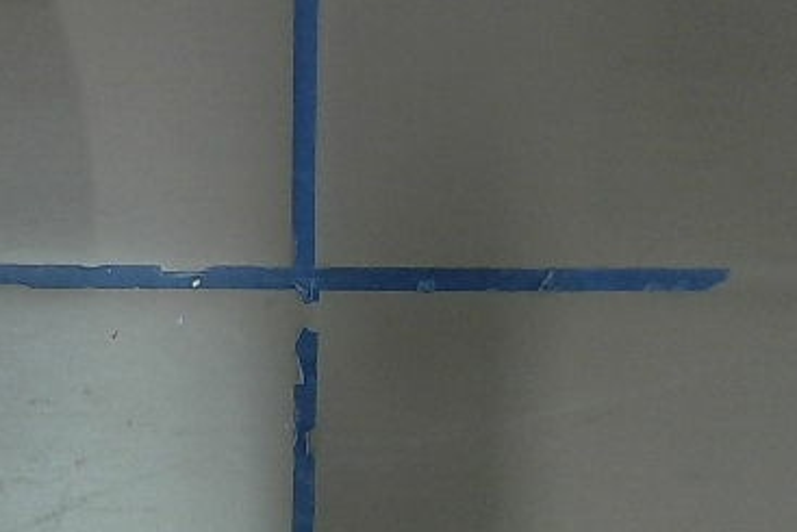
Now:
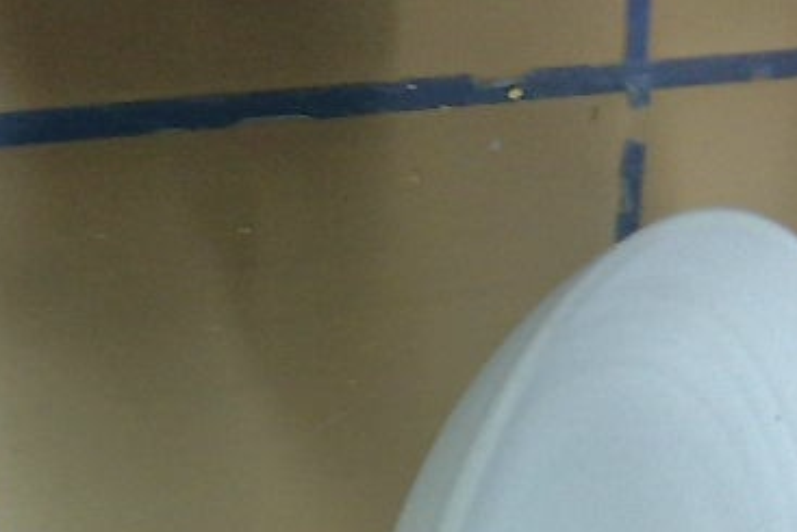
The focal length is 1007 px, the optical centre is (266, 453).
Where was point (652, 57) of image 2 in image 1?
[318, 265]
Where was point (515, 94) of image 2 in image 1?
[196, 283]
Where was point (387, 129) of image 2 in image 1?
[91, 295]
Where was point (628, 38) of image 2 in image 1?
[298, 240]
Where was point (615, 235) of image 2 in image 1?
[295, 394]
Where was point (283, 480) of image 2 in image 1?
out of view
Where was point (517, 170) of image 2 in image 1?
[203, 335]
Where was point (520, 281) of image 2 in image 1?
[209, 421]
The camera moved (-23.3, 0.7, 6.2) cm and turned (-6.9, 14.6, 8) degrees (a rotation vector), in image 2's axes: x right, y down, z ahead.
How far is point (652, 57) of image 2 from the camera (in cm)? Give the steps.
Same point in image 1: (318, 265)
Lens distortion: small
With the camera's turn undone = (318, 265) rotated by (6.9, -14.6, -8) degrees = (19, 142)
Parallax in x = 19 - 652 = -633 px
Pixels from centre = 19 - 266 = -247 px
Depth = (focal length * move right - pixels from centre * move ahead) / parallax = (1007 * (-23.3) - (-247) * 6.2) / (-633) = (-23463.1 - (-1531.4)) / (-633) = -21931.7 / (-633) = 34.6 cm
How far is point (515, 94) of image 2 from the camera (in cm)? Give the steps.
Same point in image 1: (196, 283)
Lens distortion: small
With the camera's turn undone = (196, 283) rotated by (6.9, -14.6, -8) degrees = (-113, 173)
Parallax in x = -113 - 515 = -628 px
Pixels from centre = -113 - 266 = -379 px
Depth = (focal length * move right - pixels from centre * move ahead) / parallax = (1007 * (-23.3) - (-379) * 6.2) / (-628) = (-23463.1 - (-2349.8)) / (-628) = -21113.3 / (-628) = 33.6 cm
